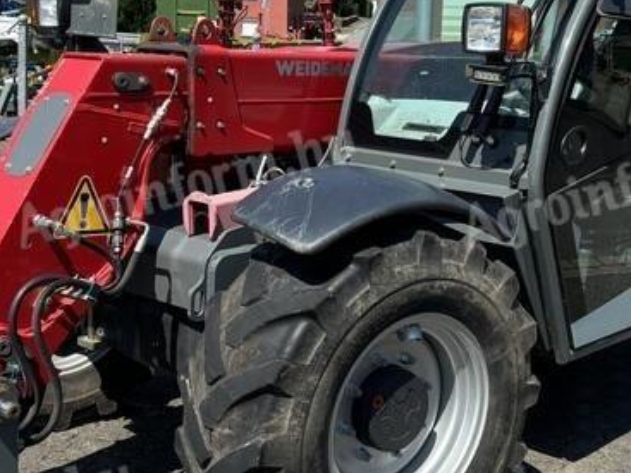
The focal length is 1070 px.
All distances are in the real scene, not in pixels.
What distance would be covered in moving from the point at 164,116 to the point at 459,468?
5.34ft

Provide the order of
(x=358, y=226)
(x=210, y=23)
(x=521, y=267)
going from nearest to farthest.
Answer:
(x=358, y=226) < (x=521, y=267) < (x=210, y=23)

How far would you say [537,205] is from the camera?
373cm

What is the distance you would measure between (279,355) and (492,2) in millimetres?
1666

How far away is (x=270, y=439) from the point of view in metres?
3.00

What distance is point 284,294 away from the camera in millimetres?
3087

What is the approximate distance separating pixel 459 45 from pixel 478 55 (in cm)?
27

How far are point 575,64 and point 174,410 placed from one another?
2.40 meters

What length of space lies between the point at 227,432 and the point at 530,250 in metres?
1.32

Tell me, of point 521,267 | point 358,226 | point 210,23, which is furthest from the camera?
point 210,23

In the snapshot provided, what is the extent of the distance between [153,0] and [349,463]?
3881 centimetres

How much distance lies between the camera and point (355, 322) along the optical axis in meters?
3.07

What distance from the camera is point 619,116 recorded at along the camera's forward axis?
4047 millimetres

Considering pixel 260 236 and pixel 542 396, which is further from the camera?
pixel 542 396

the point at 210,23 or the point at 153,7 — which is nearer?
the point at 210,23

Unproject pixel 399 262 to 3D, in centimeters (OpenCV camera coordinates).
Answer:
(25, 8, 319)

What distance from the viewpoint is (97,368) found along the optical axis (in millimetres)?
4056

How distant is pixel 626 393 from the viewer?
17.5 feet

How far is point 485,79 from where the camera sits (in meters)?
3.57

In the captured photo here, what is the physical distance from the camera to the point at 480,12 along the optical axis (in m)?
3.46

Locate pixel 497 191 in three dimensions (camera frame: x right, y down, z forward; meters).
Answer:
(0.65, -0.16, 3.79)

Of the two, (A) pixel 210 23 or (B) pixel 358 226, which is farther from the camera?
(A) pixel 210 23

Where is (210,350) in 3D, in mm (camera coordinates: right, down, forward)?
(-302, 329, 3181)
